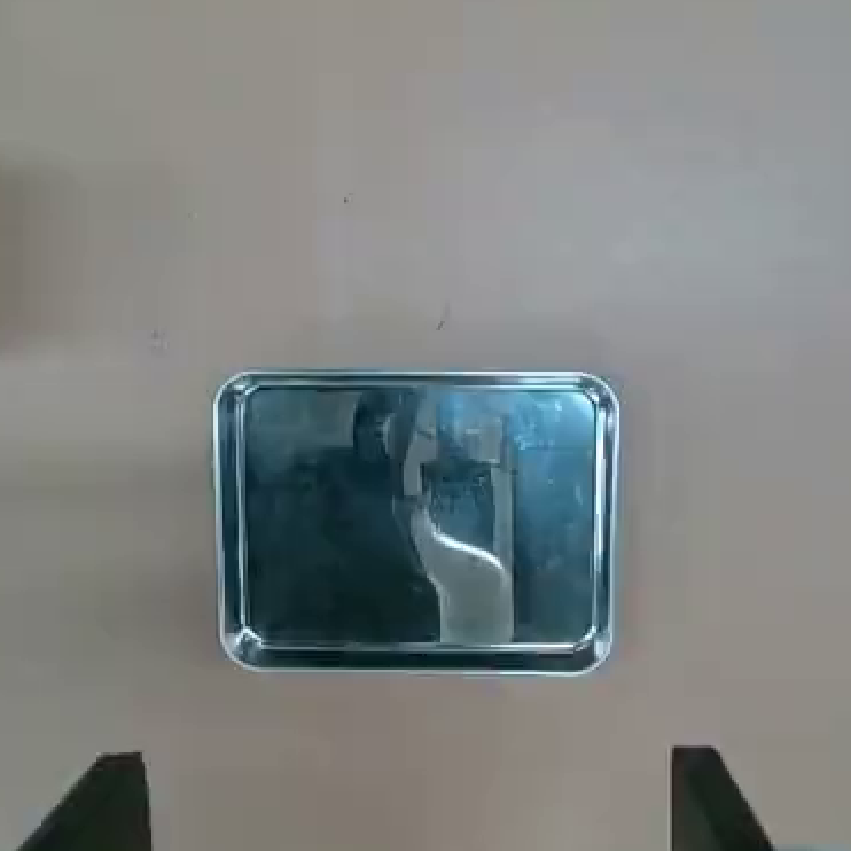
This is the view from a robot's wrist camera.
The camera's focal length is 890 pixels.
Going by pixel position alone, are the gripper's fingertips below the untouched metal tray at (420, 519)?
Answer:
Yes.
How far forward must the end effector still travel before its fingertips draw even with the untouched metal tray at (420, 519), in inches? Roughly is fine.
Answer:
Approximately 17 inches.
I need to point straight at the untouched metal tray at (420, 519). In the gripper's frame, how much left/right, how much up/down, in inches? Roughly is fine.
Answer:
1 inch to the left and 2 inches down.
